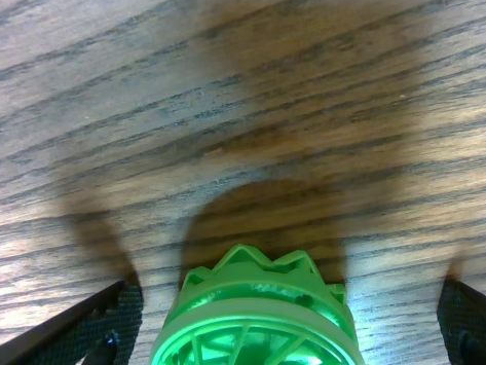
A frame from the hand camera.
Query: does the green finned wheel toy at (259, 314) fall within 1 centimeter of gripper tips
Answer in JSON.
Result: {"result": false}
